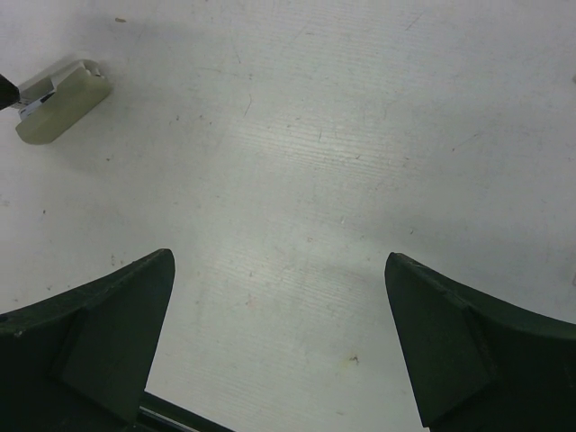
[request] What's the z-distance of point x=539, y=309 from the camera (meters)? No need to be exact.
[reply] 0.25
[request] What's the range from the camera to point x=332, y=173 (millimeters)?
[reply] 288
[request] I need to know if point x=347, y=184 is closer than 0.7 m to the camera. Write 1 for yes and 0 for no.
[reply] 1
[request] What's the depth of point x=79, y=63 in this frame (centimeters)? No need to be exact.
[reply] 32
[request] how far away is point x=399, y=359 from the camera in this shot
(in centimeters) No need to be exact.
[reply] 28
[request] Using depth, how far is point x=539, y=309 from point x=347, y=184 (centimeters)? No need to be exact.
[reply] 17
